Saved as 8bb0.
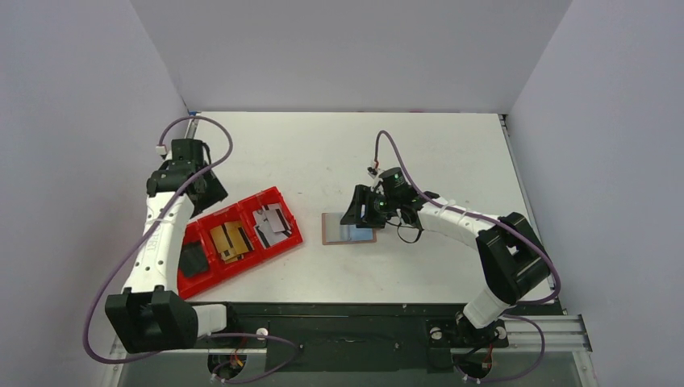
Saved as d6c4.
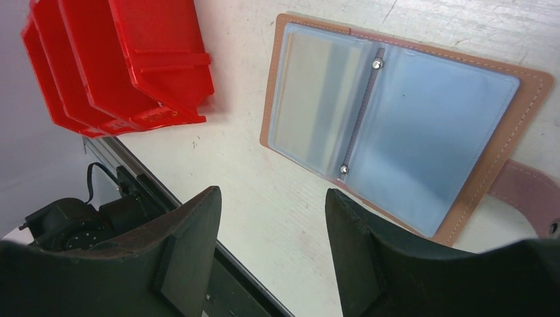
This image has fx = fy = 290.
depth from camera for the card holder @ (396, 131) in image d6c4 16.9 cm
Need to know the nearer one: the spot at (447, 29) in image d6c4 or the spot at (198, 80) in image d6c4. the spot at (447, 29) in image d6c4
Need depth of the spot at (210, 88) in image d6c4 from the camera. 28.1 cm
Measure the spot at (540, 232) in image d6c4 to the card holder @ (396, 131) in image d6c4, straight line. 8.4 cm
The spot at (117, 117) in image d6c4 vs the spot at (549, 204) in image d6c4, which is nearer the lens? the spot at (549, 204) in image d6c4
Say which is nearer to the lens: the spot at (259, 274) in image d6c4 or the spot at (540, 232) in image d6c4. the spot at (540, 232) in image d6c4
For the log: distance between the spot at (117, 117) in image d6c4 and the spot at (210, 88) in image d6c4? 11.8 cm
